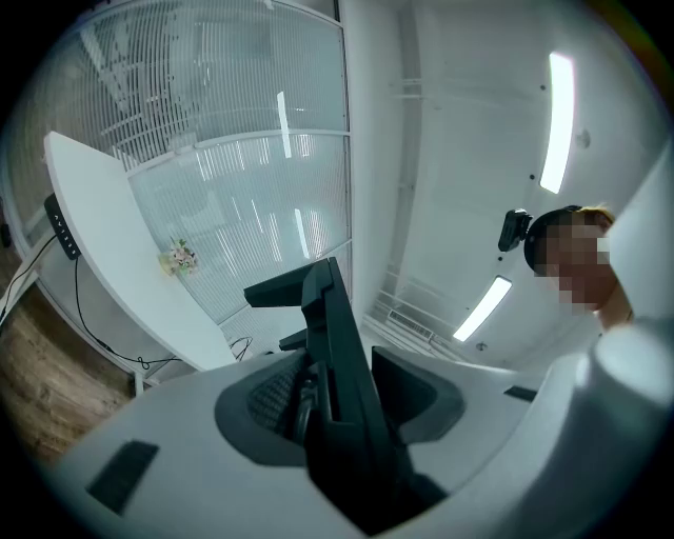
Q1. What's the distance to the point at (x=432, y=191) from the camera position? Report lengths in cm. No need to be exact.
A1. roughly 167 cm

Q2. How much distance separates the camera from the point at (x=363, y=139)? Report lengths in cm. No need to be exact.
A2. roughly 120 cm

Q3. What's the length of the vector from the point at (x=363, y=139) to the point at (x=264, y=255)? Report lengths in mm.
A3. roughly 1341 mm

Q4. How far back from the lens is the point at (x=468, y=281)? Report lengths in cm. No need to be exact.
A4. roughly 185 cm

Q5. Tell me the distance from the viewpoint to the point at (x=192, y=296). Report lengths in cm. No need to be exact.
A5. roughly 78 cm

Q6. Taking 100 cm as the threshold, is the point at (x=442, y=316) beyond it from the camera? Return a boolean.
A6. true

